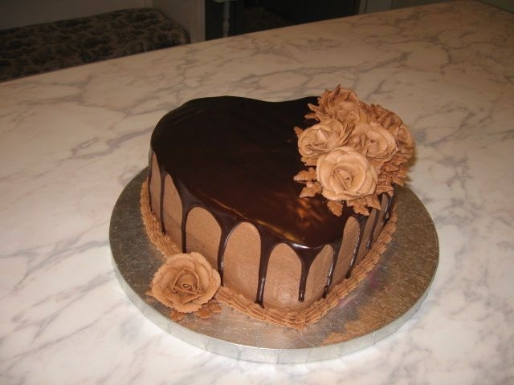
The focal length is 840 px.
> Measured side to side, is the heart shaped cake seen at (276, 196) larger than 40 centimetres?
no
> I'm curious how wide the chocolate ganache topping seen at (247, 176) is. I need it in centimetres.
20.6 centimetres
> Does the cluster of frosting roses seen at (352, 151) fit in 20 centimetres of space side to side?
yes
> Can I get the width of the brown frosting swirl seen at (185, 282)? I need it in centimetres.
6.1 centimetres
> How distant is the round cake board seen at (273, 340) from the heart shaped cake seen at (276, 196)? I need it in centimetres.
11.9 centimetres
